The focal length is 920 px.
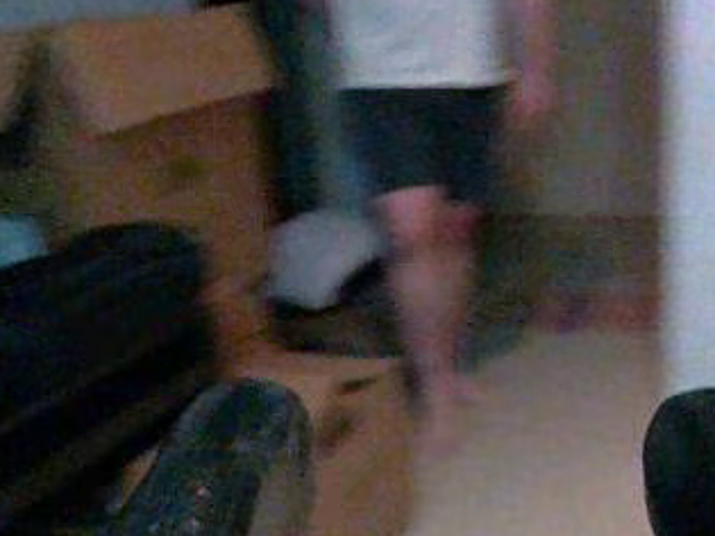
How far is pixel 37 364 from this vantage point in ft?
3.21

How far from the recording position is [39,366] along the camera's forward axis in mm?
980

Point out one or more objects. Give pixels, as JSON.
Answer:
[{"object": "white pillar", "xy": [713, 85]}]

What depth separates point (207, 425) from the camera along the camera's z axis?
0.09m

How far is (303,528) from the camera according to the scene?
0.10 m

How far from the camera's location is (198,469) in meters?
0.08

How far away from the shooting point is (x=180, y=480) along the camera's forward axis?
7.5cm

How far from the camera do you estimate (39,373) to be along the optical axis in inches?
38.63
